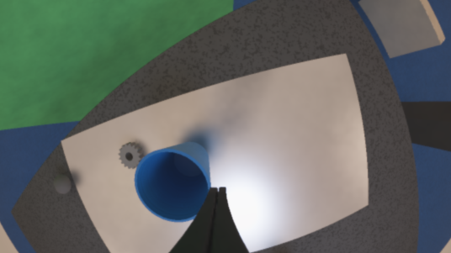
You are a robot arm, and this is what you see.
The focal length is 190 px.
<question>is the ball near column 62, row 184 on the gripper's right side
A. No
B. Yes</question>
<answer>A</answer>
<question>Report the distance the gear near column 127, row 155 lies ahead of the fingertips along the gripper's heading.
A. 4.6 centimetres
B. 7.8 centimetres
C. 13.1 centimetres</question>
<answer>C</answer>
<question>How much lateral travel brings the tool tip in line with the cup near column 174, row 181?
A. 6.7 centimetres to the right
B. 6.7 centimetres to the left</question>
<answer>B</answer>
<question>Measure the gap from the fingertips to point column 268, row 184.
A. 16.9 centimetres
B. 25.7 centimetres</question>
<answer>A</answer>
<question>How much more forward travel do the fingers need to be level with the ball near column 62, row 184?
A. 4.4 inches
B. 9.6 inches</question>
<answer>A</answer>
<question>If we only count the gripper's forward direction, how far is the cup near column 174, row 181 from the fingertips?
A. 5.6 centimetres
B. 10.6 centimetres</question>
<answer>B</answer>
